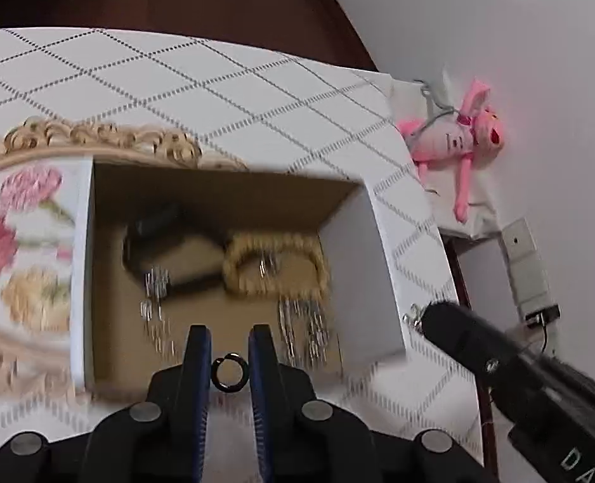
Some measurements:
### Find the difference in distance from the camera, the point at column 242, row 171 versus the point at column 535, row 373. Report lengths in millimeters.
99 mm.

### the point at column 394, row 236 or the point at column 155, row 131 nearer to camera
The point at column 155, row 131.

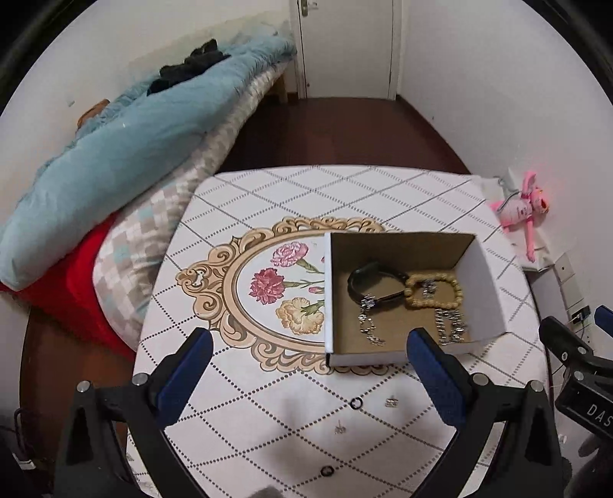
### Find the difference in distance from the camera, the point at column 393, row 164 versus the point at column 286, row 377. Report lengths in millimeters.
921 mm.

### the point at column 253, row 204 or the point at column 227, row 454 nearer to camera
The point at column 227, row 454.

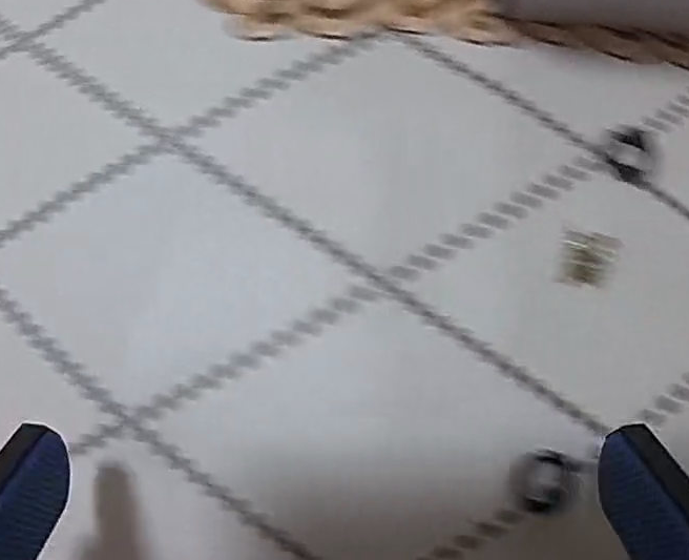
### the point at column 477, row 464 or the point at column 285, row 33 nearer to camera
The point at column 477, row 464.

